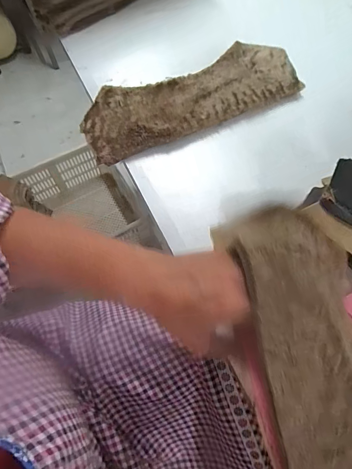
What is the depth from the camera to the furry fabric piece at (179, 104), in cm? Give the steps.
Edges: (84, 134), (288, 57)
Physical size across the line of sight ≈ 34.0 cm
Apparent size = √((288 − 84)² + (134 − 57)²) = 218 px
Focal length ≈ 320 px
Depth = focal length × physical size / apparent size = 320 × 34.0 / 218 = 49.9 cm
